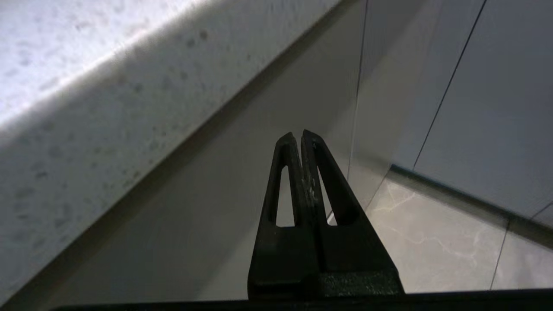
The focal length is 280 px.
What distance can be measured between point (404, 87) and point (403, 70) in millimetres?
71

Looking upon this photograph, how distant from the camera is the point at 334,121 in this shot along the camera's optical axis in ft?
0.944

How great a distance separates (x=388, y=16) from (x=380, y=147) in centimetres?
31.5

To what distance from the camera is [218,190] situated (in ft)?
0.543

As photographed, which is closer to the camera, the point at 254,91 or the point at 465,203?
the point at 254,91

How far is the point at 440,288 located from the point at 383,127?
577 millimetres

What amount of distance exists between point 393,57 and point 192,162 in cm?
34.3

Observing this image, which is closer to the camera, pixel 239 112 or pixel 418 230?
pixel 239 112

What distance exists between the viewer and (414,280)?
31.83 inches

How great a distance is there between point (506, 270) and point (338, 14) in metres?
0.941

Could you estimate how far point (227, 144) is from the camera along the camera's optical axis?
157 mm

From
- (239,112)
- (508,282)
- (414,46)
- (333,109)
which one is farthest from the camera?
(508,282)

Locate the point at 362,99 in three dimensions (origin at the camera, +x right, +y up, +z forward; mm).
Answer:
(104, 71, 338)

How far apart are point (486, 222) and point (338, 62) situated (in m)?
0.916

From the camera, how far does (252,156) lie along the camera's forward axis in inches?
7.18

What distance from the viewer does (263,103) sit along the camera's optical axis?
16.9cm

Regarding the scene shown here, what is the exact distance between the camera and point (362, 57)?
0.282 metres

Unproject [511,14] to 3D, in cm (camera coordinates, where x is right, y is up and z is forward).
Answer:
(40.2, 24.6, 47.4)

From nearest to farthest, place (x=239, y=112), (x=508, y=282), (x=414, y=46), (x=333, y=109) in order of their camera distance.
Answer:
(x=239, y=112), (x=333, y=109), (x=414, y=46), (x=508, y=282)

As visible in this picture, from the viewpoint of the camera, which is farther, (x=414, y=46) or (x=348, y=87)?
(x=414, y=46)

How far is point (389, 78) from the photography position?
402 millimetres

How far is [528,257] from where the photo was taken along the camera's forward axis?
0.793 metres

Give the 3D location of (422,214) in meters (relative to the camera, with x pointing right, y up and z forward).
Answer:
(0.483, -0.181, 0.914)
